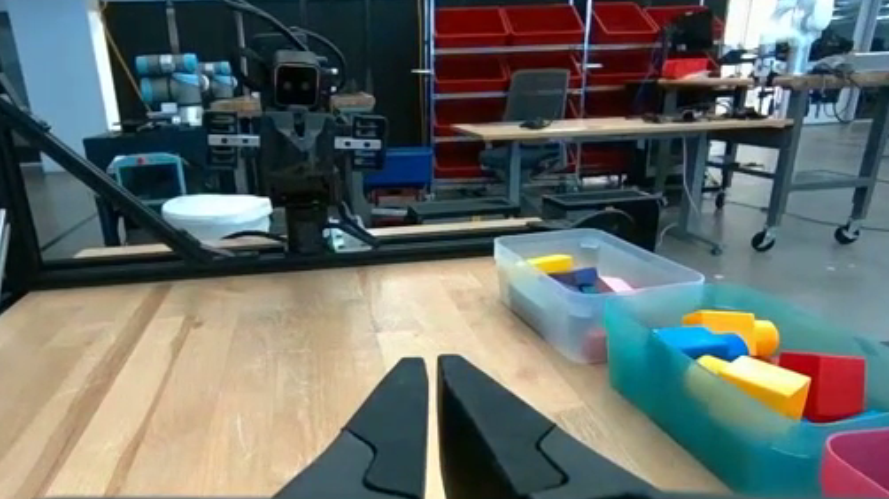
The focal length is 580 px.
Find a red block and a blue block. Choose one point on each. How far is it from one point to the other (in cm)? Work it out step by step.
Red block: pixel (834, 402), depth ~ 34.5 cm
Blue block: pixel (700, 342), depth ~ 37.7 cm
Gap in the image plane ~ 7.2 cm
Depth gap = 37.7 - 34.5 = 3.2 cm
Distance = sqrt(gap in the image plane**2 + depth gap**2) = sqrt(7.2**2 + 3.2**2) = 7.9 cm
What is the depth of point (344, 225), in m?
0.797
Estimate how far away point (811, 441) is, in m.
0.286
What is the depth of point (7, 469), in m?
0.382
